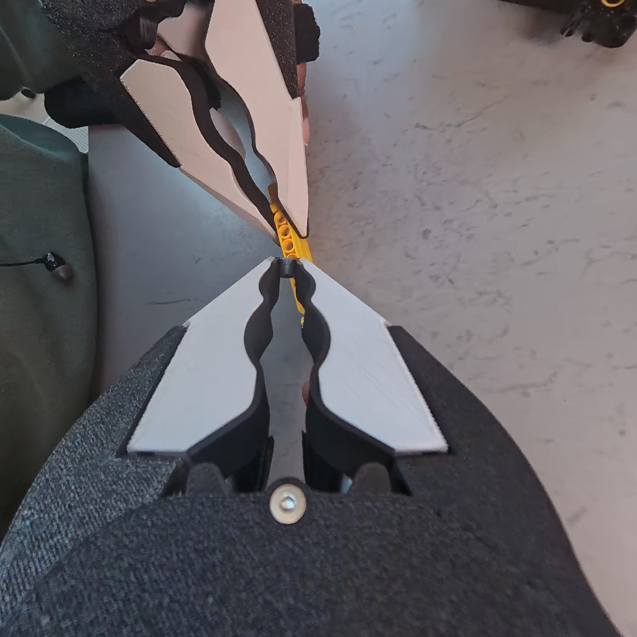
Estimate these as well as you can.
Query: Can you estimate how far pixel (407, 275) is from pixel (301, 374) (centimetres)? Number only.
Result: 7.8
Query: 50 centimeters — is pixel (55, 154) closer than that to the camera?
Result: Yes
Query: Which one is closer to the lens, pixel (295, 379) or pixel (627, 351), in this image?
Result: pixel (627, 351)
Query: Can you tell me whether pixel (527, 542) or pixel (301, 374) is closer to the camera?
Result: pixel (527, 542)
